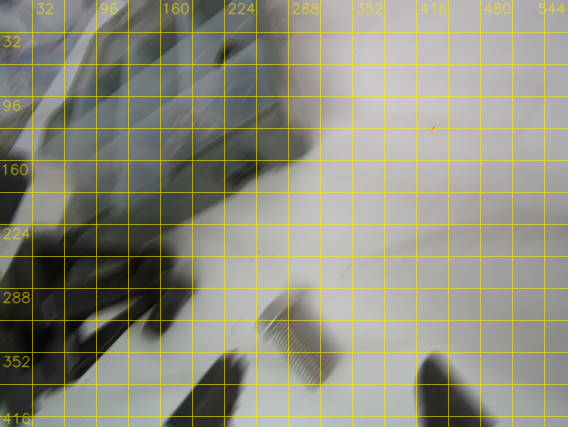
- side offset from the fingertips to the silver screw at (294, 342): 1.5 cm left
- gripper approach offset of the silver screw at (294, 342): 6.8 cm
